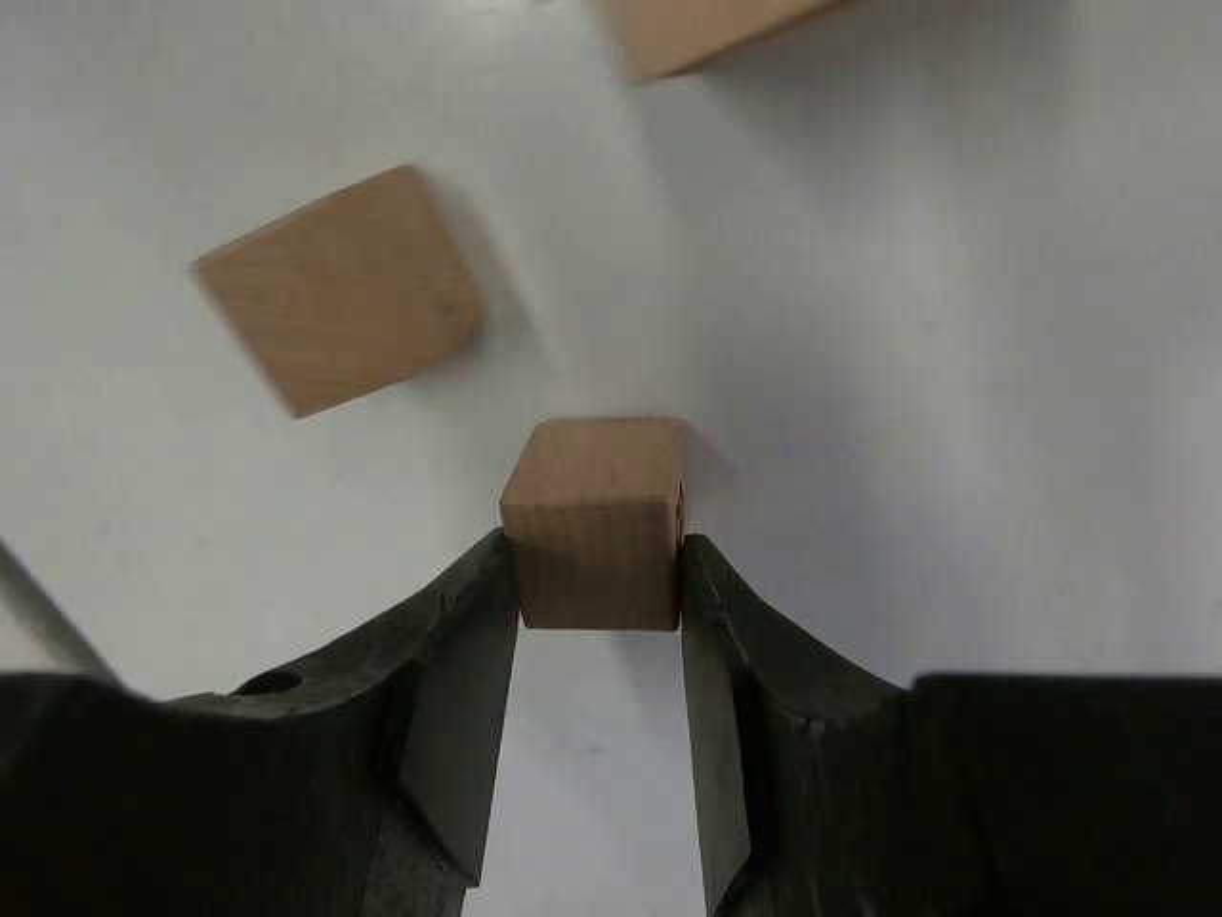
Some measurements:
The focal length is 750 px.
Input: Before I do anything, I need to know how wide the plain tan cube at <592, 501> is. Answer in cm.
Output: 3.1cm
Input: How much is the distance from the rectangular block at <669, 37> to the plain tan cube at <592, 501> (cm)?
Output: 7.5cm
